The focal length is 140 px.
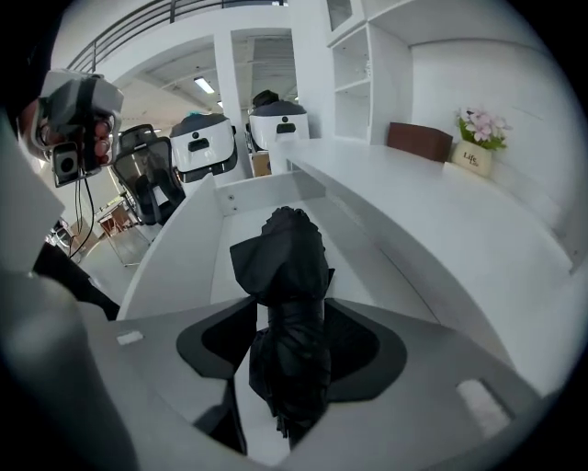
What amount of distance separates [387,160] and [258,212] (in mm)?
320

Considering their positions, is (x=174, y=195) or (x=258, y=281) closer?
(x=258, y=281)

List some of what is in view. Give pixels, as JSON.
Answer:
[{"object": "umbrella", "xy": [287, 268]}, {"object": "brown box", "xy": [418, 140]}]

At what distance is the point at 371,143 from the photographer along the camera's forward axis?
435 mm

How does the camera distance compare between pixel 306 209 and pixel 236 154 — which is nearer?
pixel 306 209

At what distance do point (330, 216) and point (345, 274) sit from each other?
0.150 meters

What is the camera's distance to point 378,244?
229mm

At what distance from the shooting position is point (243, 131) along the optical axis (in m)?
1.298

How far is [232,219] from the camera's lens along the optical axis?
13.02 inches

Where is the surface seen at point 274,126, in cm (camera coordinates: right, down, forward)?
(-15.4, -88.0, 98.1)

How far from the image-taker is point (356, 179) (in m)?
0.147

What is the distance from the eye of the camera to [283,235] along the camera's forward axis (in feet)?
0.422

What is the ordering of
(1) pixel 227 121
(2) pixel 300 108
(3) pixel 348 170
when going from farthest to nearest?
(2) pixel 300 108
(1) pixel 227 121
(3) pixel 348 170

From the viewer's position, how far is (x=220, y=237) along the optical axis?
28.3cm

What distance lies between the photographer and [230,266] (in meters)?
0.225

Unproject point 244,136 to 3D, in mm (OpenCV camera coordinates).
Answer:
(-527, -1053, 1300)

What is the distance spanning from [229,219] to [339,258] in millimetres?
274

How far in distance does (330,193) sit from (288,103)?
1159mm
